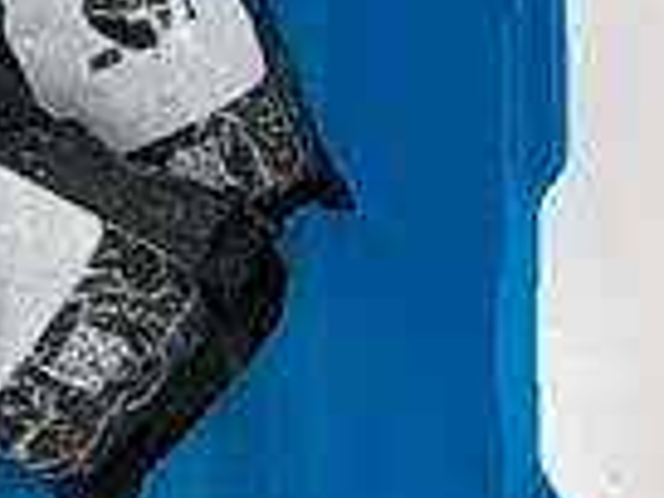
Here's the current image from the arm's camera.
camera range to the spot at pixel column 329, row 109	29.3 centimeters
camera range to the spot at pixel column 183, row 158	24.5 centimeters
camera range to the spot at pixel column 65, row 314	22.2 centimeters
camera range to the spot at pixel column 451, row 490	28.1 centimeters
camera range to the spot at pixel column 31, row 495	27.1 centimeters
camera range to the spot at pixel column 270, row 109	25.9 centimeters
